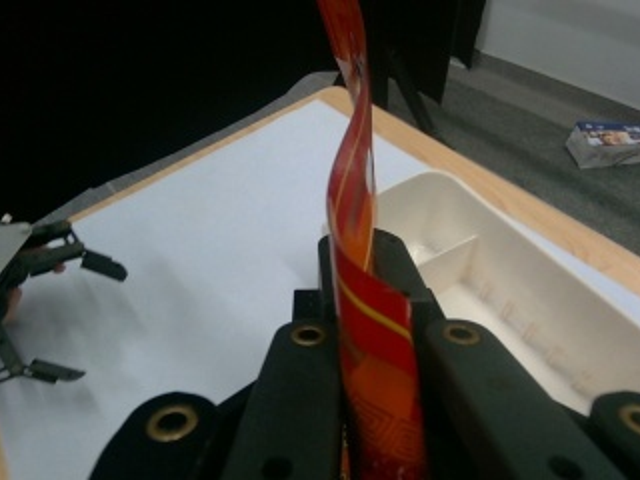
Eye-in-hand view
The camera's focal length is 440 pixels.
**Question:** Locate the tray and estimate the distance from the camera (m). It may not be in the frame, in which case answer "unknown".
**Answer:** 537,301, 0.342 meters

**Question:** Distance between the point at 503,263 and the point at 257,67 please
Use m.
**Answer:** The actual distance between the point at 503,263 and the point at 257,67 is close to 1.122 meters.

